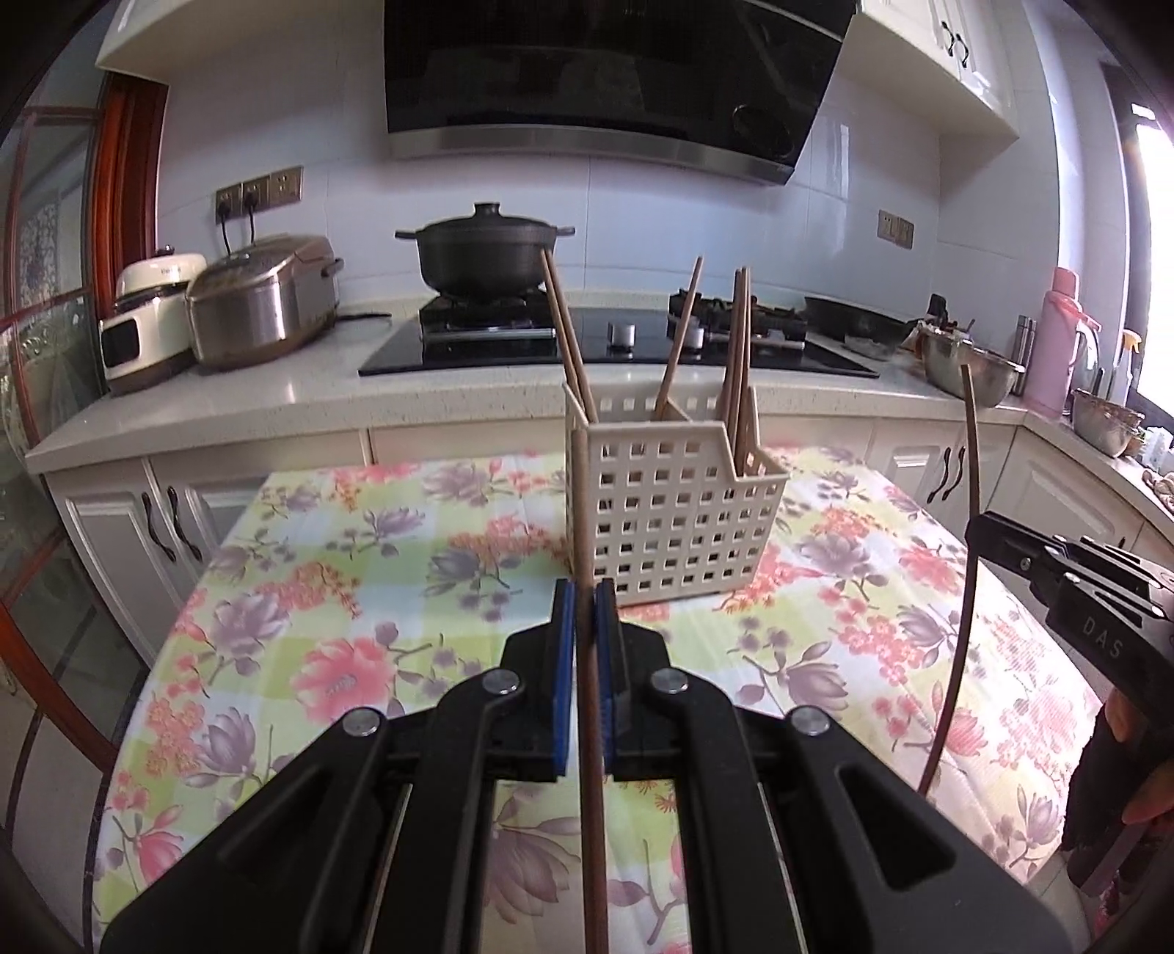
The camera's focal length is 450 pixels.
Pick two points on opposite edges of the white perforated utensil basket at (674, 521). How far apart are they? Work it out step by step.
Actual size ≈ 15.7 cm
Edges: (675, 385), (677, 597)
Size in the image = sqrt((677 - 675)^2 + (597 - 385)^2) = 212 px
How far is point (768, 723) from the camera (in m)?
0.068
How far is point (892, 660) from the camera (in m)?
0.268
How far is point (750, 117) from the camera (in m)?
0.687
